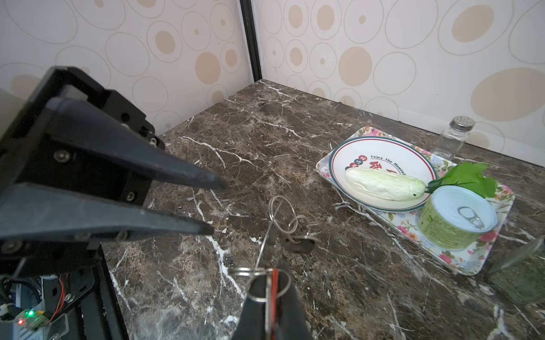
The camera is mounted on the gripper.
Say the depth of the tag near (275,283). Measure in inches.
3 inches from the camera.
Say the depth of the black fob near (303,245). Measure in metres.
0.33 metres from the camera.
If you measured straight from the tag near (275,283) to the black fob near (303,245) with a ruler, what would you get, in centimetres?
My estimate is 27 centimetres.
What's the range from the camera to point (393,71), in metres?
Roughly 0.51 metres.
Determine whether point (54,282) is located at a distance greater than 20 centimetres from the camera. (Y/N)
Y
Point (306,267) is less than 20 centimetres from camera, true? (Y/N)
N
